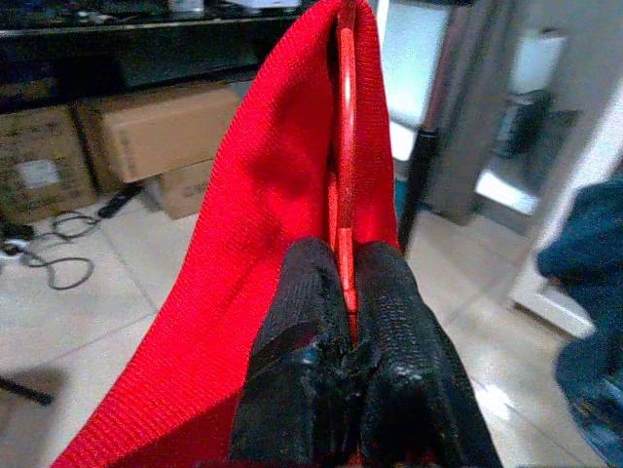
Q1. what depth is the surface at <372, 299> at
1: 11 centimetres
2: 19 centimetres
3: 7 centimetres
4: 30 centimetres
A1. 3

Q2. Estimate, in the real 3D scene, the distance from the surface at <171, 190> to the surface at <38, 55>.
1: 109 centimetres
2: 53 centimetres
A2. 2

Q3. Say the depth of the surface at <387, 200>.
1: 19 centimetres
2: 28 centimetres
3: 13 centimetres
4: 8 centimetres
A3. 3

Q4. For this image, determine the depth of the surface at <403, 322>.
1: 13 centimetres
2: 6 centimetres
3: 27 centimetres
4: 3 centimetres
A4. 2

